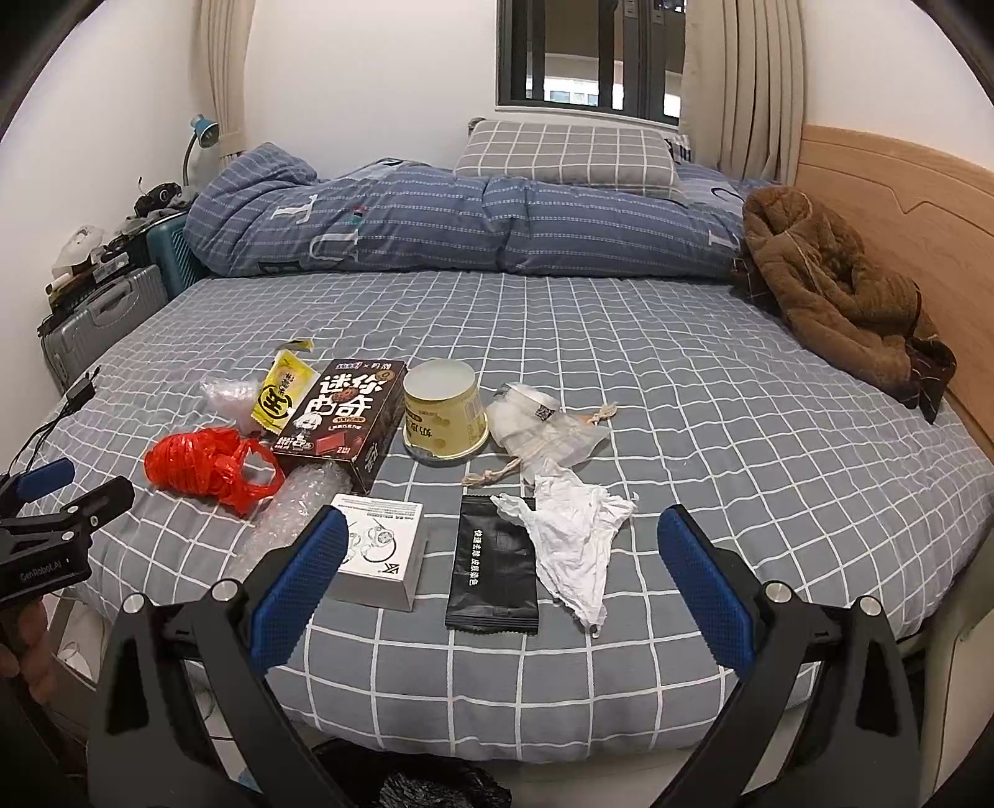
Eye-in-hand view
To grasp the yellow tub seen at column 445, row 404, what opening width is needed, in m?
Looks like 0.072m.
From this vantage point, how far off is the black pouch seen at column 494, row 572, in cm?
Approximately 24.8cm.
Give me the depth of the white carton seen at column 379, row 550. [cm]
It's about 22.1cm away.
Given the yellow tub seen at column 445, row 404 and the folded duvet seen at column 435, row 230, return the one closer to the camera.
Looks like the yellow tub.
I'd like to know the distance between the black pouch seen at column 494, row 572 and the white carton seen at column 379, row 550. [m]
It comes to 0.081m.
